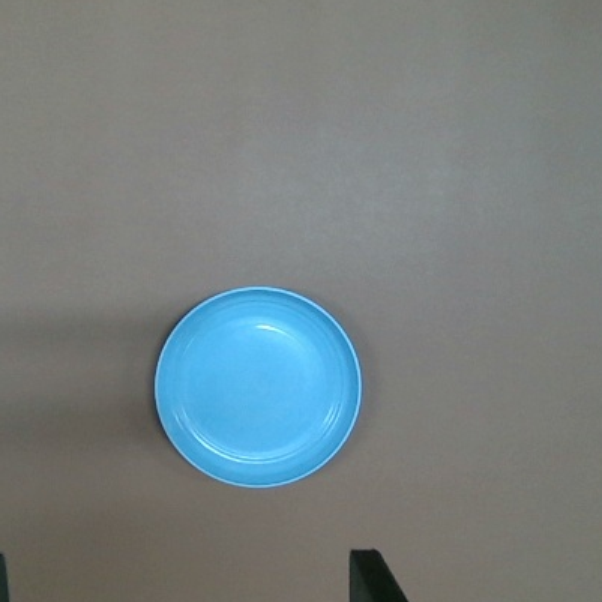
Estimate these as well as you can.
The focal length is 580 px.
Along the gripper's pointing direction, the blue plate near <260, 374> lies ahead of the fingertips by 0.410 meters.
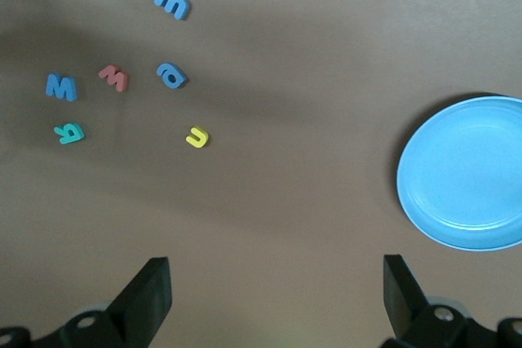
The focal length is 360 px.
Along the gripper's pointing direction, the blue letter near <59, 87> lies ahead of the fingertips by 0.320 meters.
